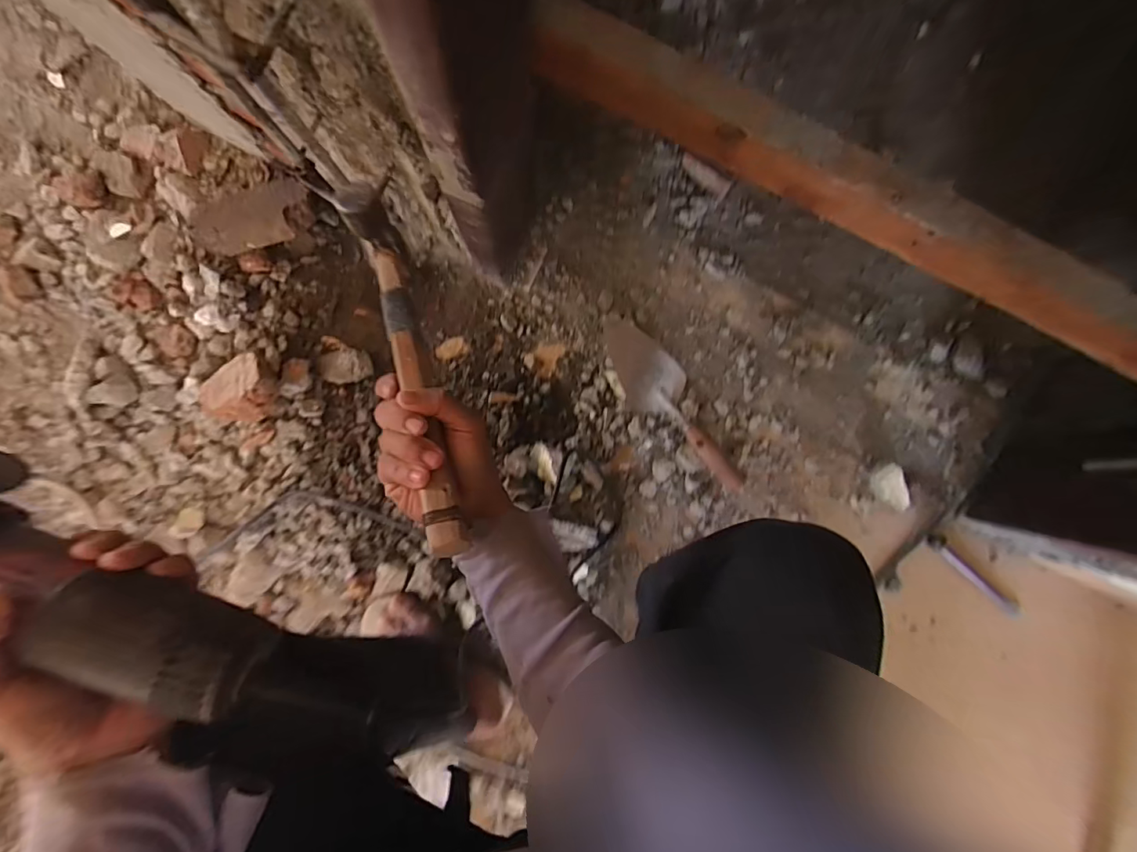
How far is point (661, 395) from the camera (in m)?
0.690
